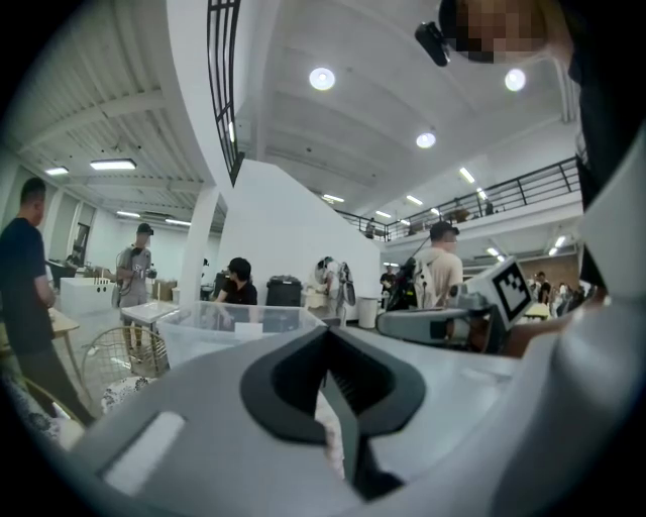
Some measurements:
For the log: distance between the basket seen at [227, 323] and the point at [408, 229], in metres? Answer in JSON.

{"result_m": 6.86}

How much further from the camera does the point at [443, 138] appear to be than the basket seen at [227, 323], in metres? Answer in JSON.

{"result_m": 2.84}

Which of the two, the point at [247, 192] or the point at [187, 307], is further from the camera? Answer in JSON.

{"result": "point at [247, 192]"}

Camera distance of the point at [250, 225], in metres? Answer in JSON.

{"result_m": 2.99}

